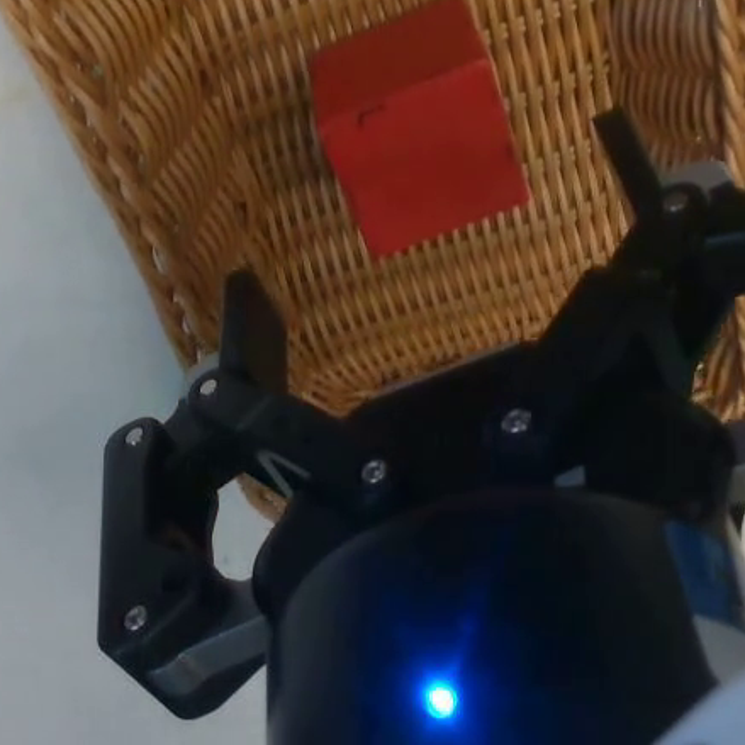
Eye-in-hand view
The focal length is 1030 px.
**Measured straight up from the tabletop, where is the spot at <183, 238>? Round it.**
Roughly 5 centimeters

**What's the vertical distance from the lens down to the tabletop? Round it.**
Roughly 33 centimeters

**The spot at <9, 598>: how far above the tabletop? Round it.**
Roughly 0 centimeters

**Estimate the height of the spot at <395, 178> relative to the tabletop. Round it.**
Roughly 7 centimeters

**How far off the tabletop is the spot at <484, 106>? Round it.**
Roughly 7 centimeters

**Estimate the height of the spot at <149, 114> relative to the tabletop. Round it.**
Roughly 4 centimeters

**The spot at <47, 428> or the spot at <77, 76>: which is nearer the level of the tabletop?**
The spot at <47, 428>

